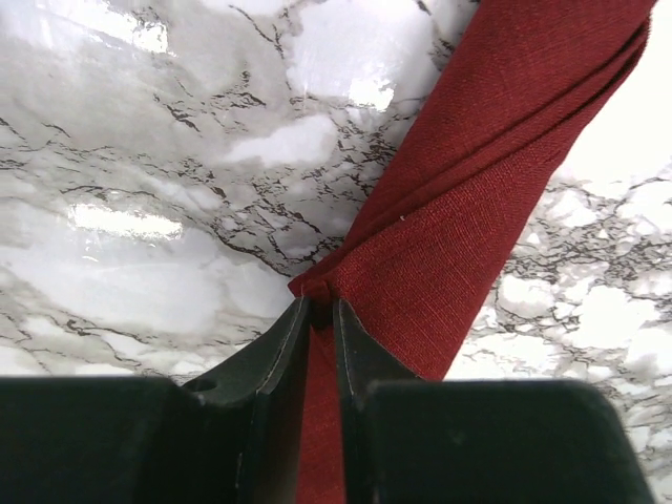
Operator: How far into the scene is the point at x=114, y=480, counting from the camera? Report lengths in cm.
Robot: 3.0 centimeters
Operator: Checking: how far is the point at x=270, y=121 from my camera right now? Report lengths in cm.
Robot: 14.7 centimeters
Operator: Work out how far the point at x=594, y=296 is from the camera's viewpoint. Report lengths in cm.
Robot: 22.6 centimeters
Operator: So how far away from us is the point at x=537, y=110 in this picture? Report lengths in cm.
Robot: 14.3 centimeters
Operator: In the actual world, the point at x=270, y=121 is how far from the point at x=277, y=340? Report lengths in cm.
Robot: 8.3 centimeters
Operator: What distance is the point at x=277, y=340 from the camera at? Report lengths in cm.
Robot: 10.3 centimeters
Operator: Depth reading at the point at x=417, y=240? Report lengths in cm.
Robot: 15.1 centimeters
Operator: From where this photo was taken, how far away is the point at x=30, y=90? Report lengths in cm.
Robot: 12.7 centimeters
